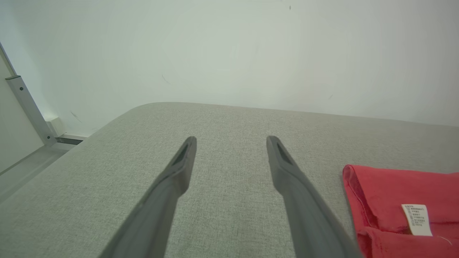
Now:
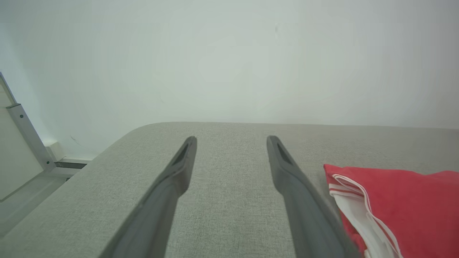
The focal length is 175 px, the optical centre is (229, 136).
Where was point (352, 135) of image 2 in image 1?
[363, 126]
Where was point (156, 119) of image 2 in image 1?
[158, 99]
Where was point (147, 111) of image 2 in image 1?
[149, 89]
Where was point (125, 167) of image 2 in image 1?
[123, 144]
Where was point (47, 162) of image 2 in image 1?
[48, 137]
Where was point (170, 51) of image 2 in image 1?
[175, 25]
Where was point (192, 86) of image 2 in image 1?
[196, 65]
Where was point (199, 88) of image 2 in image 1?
[204, 68]
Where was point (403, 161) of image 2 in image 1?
[416, 156]
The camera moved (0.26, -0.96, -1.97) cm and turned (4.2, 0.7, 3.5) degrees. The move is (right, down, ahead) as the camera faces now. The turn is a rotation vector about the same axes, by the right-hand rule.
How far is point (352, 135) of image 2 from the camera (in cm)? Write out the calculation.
Match in image 1: (363, 126)
Lens distortion: small
Corrected for the turn = (363, 126) rotated by (-4.2, -0.7, -3.5) degrees = (359, 131)
Disparity in x = 359 - 352 = 7 px, too small to triangulate
Depth by eye ≈ 41.0 cm
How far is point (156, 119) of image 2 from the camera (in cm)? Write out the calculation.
Match in image 1: (158, 99)
Lens distortion: small
Corrected for the turn = (158, 99) rotated by (-4.2, -0.7, -3.5) degrees = (155, 116)
Disparity in y = 116 - 119 = -3 px, too small to triangulate
Depth by eye ≈ 70.2 cm
